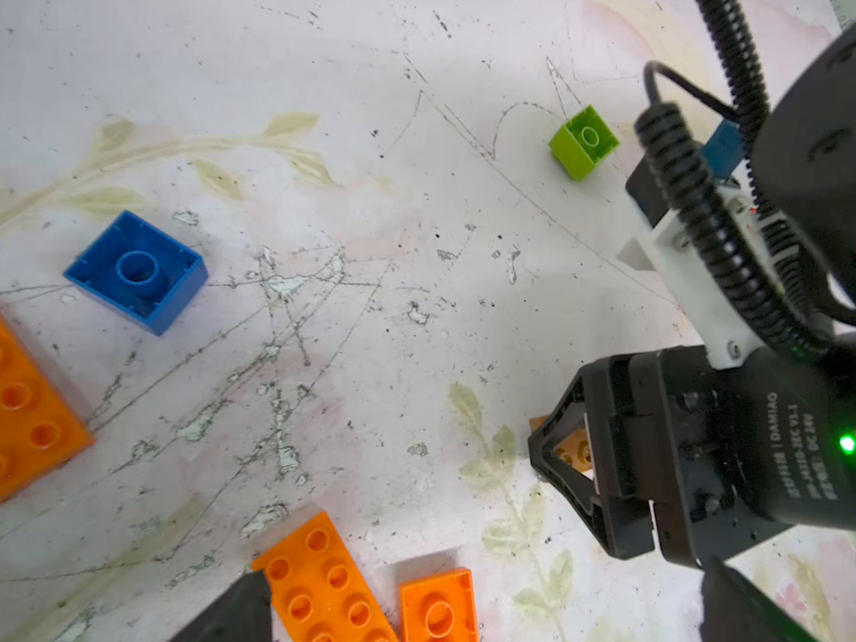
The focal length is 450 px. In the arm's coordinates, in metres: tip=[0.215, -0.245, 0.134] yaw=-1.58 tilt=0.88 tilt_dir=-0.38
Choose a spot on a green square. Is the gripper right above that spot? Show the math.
Green square: at (586, 139)
Spot straight below the gripper: (380, 550)
Gap right in the picture ≈ 0.112 m
Gap up in the picture ≈ 0.230 m
Picture right, in the arm's axes = (cos(yaw), sin(yaw)) = (cos(-1.58), sin(-1.58)) = (-0.009, -1.000)
Picture up, in the arm's axes = (-sin(yaw), cos(yaw)) = (1.000, -0.009)
Move = gap right × picture right + gap up × picture up = 0.112 × (-0.009, -1.000) + 0.230 × (1.000, -0.009) = (0.229, -0.114) m
Goal = tip + move = (0.215, -0.245) + (0.229, -0.114) = (0.444, -0.359) m
Length of the move = √(0.229² + (-0.114)²) = 0.256 m
Lined up (within 0.02 m)? 0.256 ≥ 0.02, so no
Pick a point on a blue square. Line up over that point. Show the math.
Blue square: at (139, 271)
Spot straight below the gripper: (380, 550)
Gap right in the picture ≈ -0.105 m
Gap up in the picture ≈ 0.100 m
Picture right, in the arm's axes = (cos(yaw), sin(yaw)) = (cos(-1.58), sin(-1.58)) = (-0.009, -1.000)
Picture up, in the arm's axes = (-sin(yaw), cos(yaw)) = (1.000, -0.009)
Move = gap right × picture right + gap up × picture up = -0.105 × (-0.009, -1.000) + 0.100 × (1.000, -0.009) = (0.101, 0.104) m
Goal = tip + move = (0.215, -0.245) + (0.101, 0.104) = (0.316, -0.141) m
Length of the move = √(0.101² + 0.104²) = 0.145 m
Lined up before the move (within 0.02 m)? 0.145 ≥ 0.02, so no
